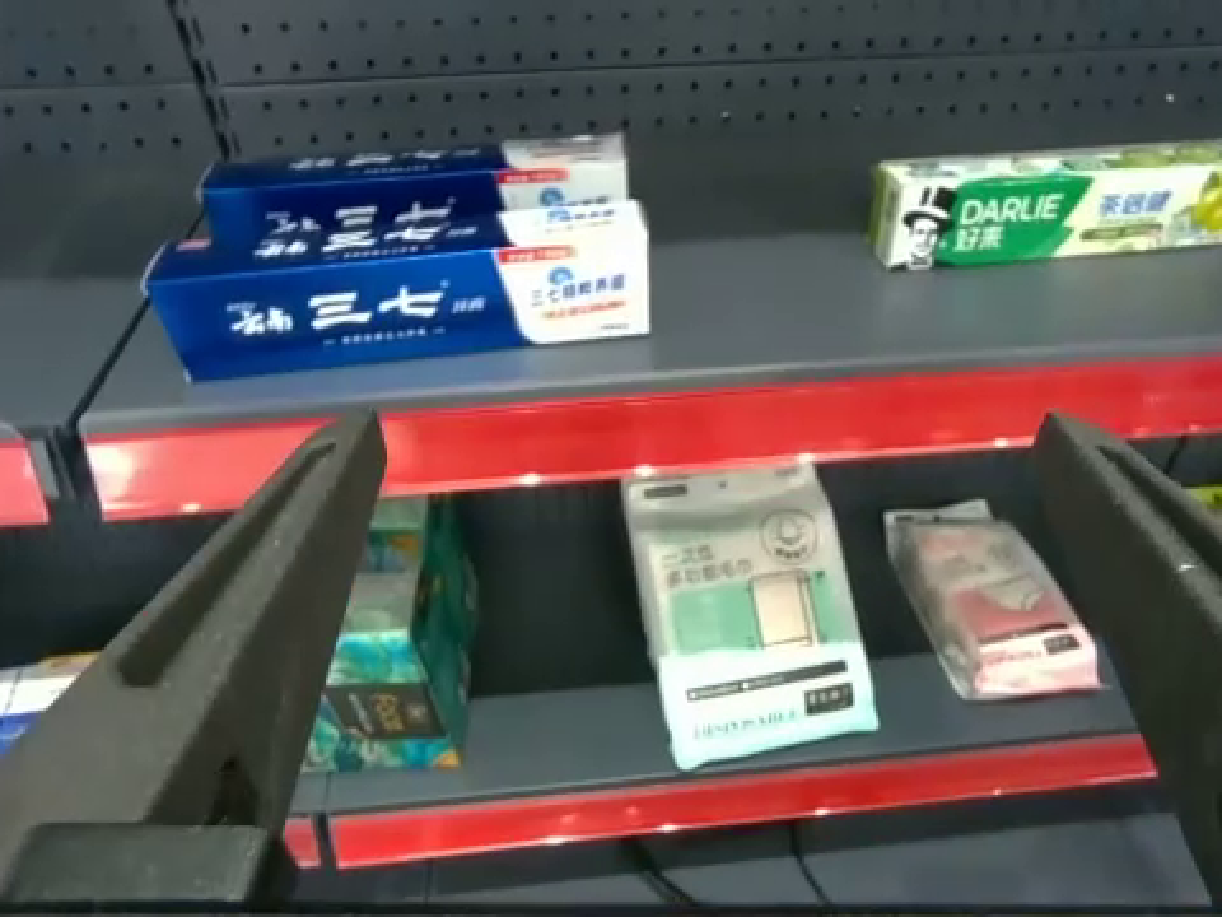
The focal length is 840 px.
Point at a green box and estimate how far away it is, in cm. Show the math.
Pixel: (1080, 207)
Edge pixels: (1072, 147), (1079, 257)
Size in the image = √((1079 - 1072)² + (257 - 147)²) = 110 px
Physical size ≈ 6.1 cm
Distance = focal length × physical size / size in the image = 840 × 6.1 / 110 = 46.6 cm
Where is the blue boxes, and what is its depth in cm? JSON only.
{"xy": [400, 291], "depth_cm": 38.6}
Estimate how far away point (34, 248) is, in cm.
51.5
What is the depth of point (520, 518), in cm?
79.0
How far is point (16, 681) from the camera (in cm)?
67.1
